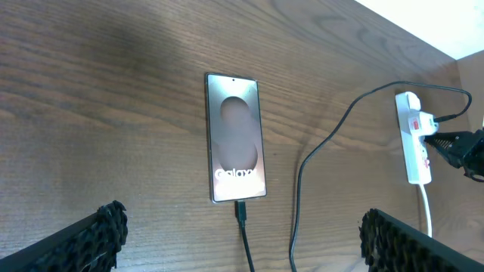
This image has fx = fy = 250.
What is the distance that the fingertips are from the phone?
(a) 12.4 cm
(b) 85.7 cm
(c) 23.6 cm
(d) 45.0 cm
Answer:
(c) 23.6 cm
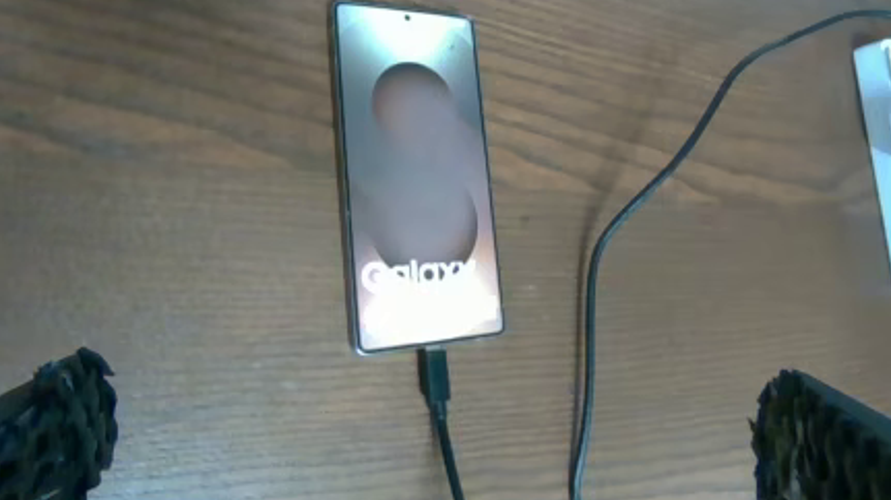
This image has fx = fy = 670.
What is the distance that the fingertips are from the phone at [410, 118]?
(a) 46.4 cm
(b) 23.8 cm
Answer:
(b) 23.8 cm
